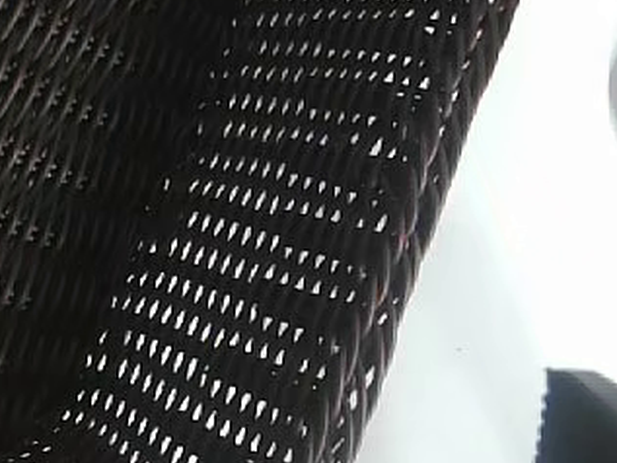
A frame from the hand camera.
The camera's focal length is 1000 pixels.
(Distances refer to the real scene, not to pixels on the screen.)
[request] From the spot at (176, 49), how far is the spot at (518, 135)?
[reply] It's about 17.3 centimetres.
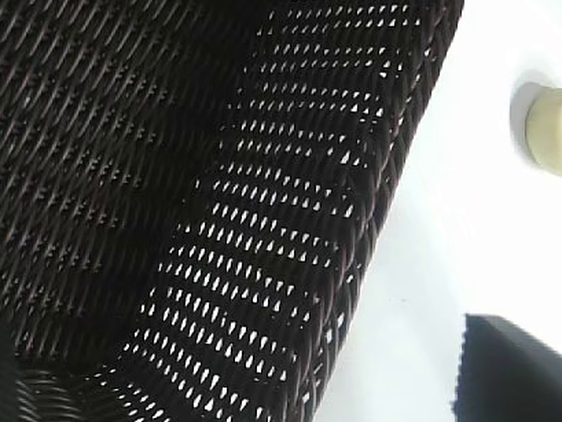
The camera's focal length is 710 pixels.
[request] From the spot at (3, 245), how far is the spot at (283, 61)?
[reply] It's about 15.0 centimetres.
